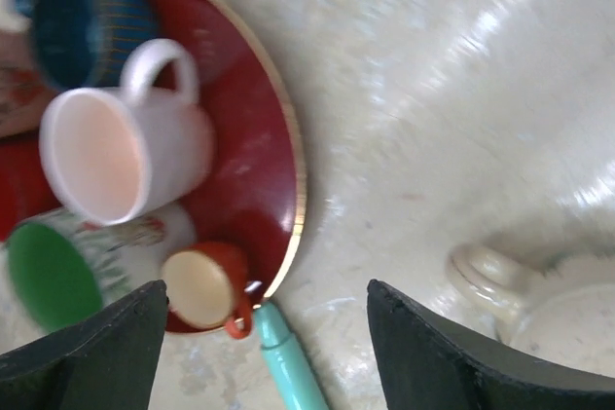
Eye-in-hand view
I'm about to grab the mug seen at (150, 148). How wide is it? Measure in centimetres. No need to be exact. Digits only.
8

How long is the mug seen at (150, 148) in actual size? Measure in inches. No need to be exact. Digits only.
5

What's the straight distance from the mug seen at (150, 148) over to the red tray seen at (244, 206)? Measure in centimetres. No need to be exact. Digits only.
10

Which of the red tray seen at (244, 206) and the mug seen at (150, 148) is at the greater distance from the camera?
red tray

